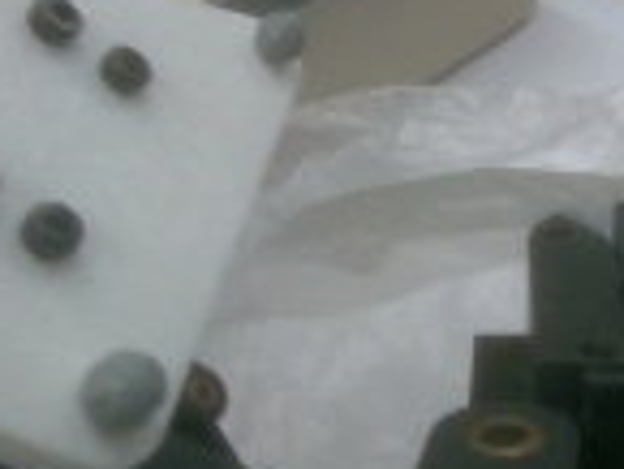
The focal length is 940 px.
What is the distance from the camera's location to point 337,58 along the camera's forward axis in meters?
0.355

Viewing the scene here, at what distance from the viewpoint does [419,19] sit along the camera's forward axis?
1.239ft

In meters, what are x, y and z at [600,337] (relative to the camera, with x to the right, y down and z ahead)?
(0.026, 0.009, 0.081)

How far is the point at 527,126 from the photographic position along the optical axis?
1.030 feet

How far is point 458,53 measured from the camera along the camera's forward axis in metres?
0.411

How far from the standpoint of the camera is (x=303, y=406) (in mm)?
282

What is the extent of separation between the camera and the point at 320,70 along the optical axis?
351 mm

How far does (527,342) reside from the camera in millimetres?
88

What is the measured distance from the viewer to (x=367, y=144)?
1.052 ft

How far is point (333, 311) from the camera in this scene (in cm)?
29.8

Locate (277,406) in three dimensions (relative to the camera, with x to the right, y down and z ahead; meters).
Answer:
(-0.009, 0.050, 0.284)
